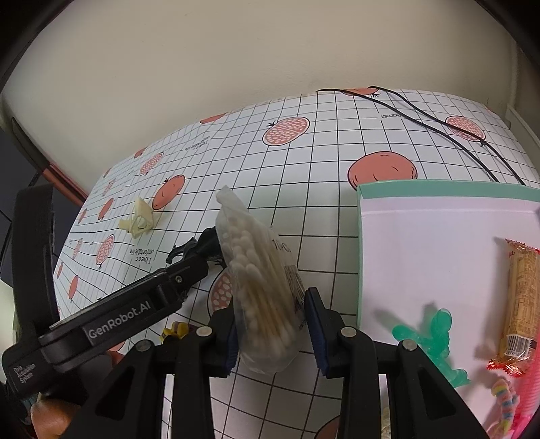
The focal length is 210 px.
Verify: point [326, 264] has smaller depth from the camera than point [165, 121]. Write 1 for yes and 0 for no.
1
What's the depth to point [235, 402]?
11.6 centimeters
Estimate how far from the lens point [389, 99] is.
22.0 centimeters
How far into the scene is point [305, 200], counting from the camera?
18.3 centimeters
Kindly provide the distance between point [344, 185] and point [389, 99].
19.6 centimeters
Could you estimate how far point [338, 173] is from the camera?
18.5 centimeters
